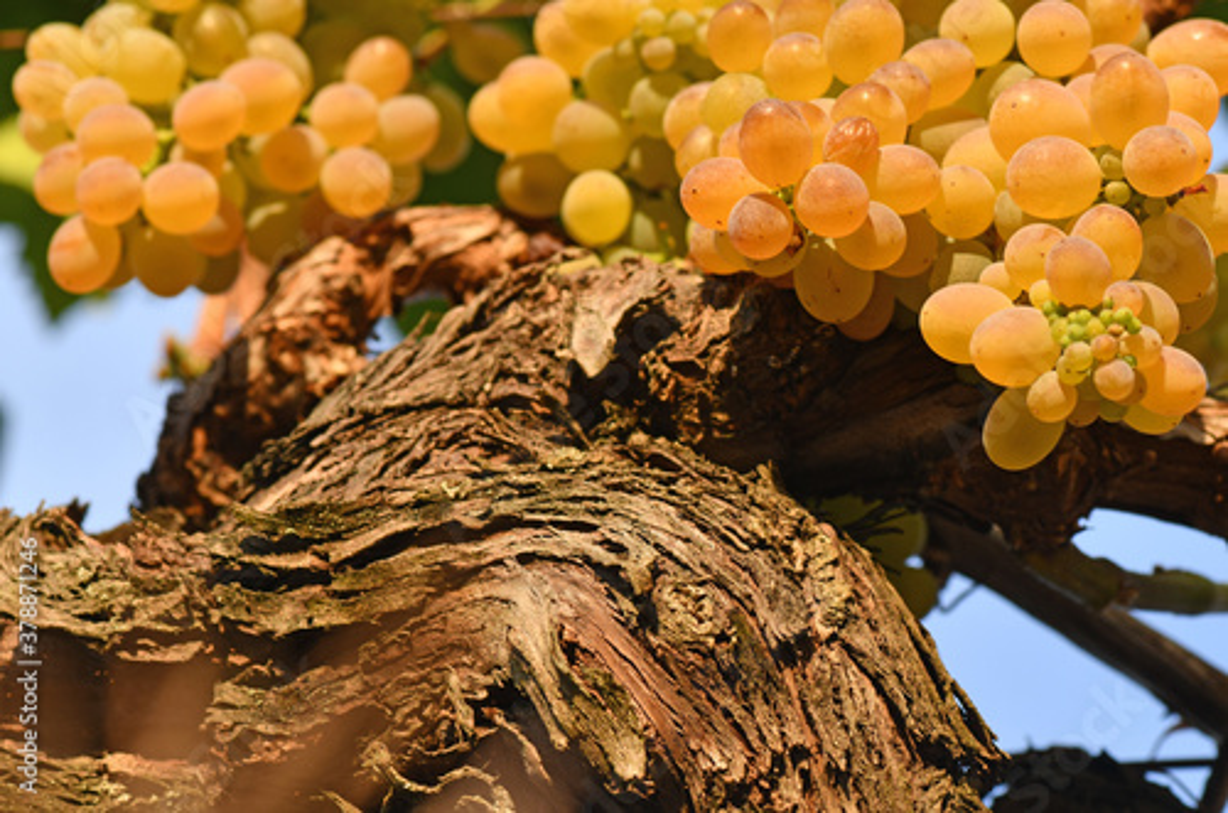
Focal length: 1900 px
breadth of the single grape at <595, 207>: 1.5 centimetres
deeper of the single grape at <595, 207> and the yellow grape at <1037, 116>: The single grape
